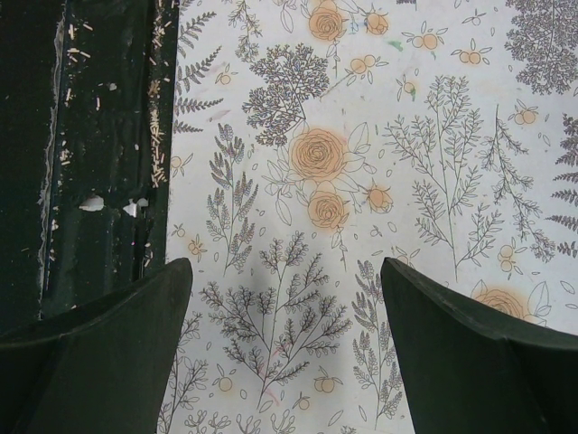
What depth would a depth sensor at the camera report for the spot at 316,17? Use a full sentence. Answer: The spot at 316,17 has a depth from the camera of 10.8 inches.
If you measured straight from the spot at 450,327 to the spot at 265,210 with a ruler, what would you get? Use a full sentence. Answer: The direct distance between the spot at 450,327 and the spot at 265,210 works out to 7.1 inches.
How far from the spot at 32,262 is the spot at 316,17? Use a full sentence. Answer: A string stretched from the spot at 316,17 to the spot at 32,262 would measure 11.0 inches.
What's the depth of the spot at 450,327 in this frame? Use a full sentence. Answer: The distance between the lens and the spot at 450,327 is 3.4 inches.
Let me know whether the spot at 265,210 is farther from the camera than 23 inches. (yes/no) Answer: No
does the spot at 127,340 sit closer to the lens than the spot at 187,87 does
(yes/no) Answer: Yes
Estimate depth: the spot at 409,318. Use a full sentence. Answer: Seen from the camera, the spot at 409,318 lies at a depth of 4.6 inches.
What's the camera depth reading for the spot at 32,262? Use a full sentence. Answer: Looking through the camera, the spot at 32,262 is about 9.7 inches away.
